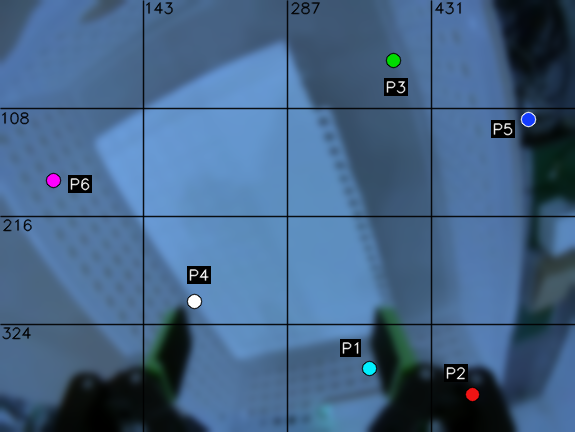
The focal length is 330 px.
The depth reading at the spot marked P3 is 0.15 m.
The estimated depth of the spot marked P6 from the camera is 0.14 m.
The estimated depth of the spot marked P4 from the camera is 0.24 m.
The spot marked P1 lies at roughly 0.23 m from the camera.
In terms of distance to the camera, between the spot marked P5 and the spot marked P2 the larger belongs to the spot marked P5.
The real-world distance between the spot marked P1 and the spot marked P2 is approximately 0.17 m.
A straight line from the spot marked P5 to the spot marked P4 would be 1.16 m long.
